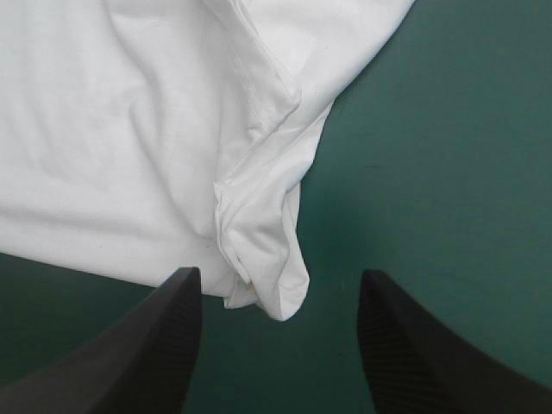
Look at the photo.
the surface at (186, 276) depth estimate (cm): 11
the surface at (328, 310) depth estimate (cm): 28
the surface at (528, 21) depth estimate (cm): 27
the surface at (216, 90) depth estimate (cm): 28
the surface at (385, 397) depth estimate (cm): 10
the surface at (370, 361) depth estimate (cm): 11
